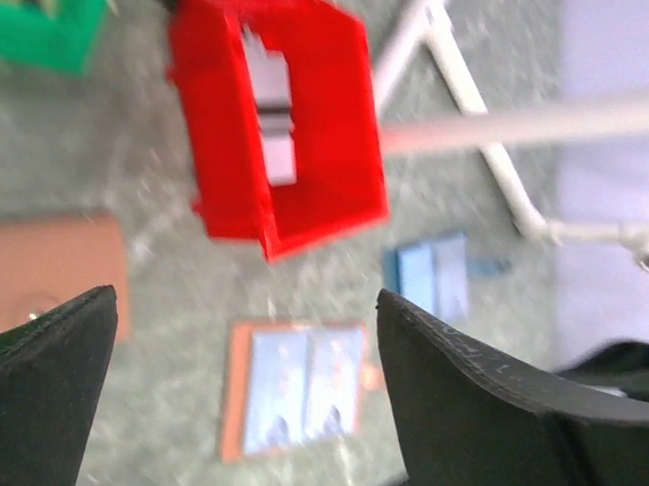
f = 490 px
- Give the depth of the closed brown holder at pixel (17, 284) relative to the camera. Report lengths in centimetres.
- Estimated at 24 centimetres.
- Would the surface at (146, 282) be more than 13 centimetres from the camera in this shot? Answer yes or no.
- yes
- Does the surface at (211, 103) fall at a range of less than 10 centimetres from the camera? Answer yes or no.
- no
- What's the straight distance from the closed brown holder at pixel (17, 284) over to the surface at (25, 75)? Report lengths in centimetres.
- Around 12 centimetres.
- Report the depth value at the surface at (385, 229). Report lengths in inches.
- 20 inches, roughly.
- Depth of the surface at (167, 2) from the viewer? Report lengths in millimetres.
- 305 millimetres or so.
